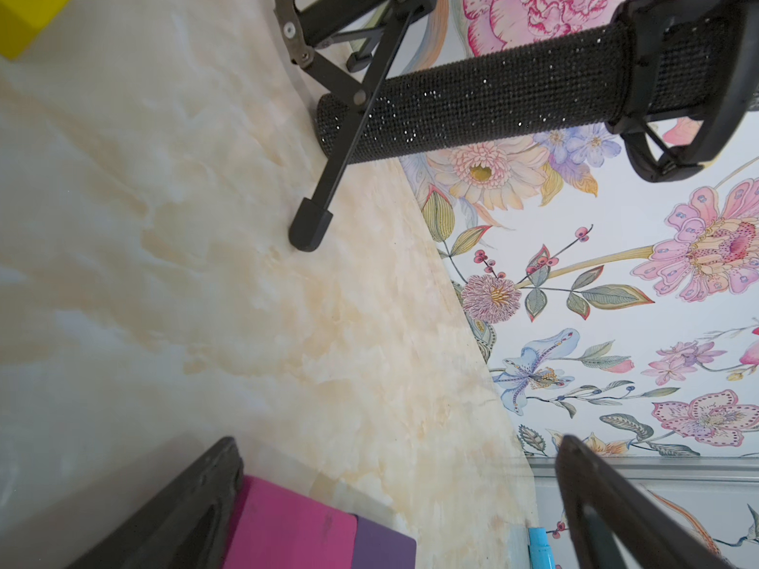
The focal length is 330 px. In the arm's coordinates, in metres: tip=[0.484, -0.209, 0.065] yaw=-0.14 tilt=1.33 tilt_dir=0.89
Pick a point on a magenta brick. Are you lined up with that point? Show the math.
Magenta brick: at (292, 526)
Where the gripper would land, going straight down: (262, 458)
Gap right in the image ≈ 0.003 m
Gap up in the image ≈ -0.018 m
Image right, in the arm's axes = (cos(yaw), sin(yaw)) = (cos(-0.14), sin(-0.14)) = (0.990, -0.140)
Image up, in the arm's axes = (-sin(yaw), cos(yaw)) = (0.140, 0.990)
Move = gap right × image right + gap up × image up = 0.003 × (0.990, -0.140) + (-0.018) × (0.140, 0.990) = (0.000, -0.018) m
Goal = tip + move = (0.484, -0.209) + (0.000, -0.018) = (0.484, -0.227) m
Length of the move = √(0.000² + (-0.018)²) = 0.018 m
Lined up (within 0.02 m)? 0.018 < 0.02, so yes
